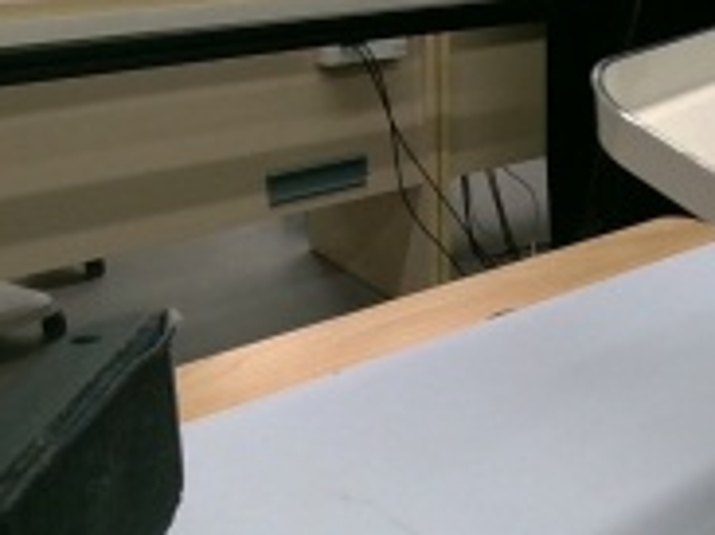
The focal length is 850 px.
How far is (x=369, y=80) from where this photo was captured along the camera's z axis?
60.82 inches

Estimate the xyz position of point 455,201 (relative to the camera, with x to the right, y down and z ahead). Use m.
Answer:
(0.203, -0.135, 1.740)

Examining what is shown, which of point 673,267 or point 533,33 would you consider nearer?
point 673,267

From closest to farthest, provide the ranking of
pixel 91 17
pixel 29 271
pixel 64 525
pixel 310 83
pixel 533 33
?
1. pixel 64 525
2. pixel 91 17
3. pixel 29 271
4. pixel 310 83
5. pixel 533 33

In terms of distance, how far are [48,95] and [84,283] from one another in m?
0.926

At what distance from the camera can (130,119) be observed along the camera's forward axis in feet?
4.507

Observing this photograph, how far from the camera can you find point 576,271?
1.994 ft

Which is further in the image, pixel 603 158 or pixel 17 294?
pixel 17 294

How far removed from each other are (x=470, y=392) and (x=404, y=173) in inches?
49.55

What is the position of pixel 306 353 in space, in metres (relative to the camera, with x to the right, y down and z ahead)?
(-0.030, 0.052, 0.513)

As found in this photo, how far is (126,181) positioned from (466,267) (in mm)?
837

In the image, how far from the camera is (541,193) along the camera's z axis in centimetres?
195.2

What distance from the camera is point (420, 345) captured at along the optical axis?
1.574 feet

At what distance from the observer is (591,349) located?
462mm

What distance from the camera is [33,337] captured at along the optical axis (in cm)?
185.3

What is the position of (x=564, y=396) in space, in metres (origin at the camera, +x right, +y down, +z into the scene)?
(0.105, 0.065, 0.421)

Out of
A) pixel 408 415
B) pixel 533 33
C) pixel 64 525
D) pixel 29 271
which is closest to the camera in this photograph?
pixel 64 525

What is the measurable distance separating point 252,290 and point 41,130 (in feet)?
2.669

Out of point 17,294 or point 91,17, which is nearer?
point 91,17

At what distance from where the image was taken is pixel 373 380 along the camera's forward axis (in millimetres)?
445

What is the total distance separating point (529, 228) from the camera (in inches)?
79.29

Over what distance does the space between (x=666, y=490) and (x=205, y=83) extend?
1.191m

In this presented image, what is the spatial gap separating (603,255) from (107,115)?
948 mm
